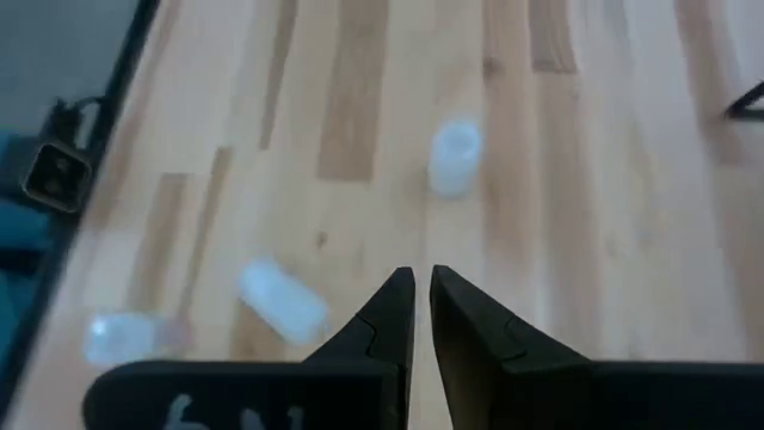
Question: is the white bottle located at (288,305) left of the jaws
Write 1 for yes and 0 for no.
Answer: 1

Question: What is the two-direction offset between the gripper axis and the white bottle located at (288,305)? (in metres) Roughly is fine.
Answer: Shift 0.07m to the left and 0.09m down.

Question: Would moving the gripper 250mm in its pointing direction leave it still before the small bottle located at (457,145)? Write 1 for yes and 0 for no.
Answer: 0

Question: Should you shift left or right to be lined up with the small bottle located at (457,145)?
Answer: Right, no doubt.

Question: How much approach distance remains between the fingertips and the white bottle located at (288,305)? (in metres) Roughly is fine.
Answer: Still 0.12m.

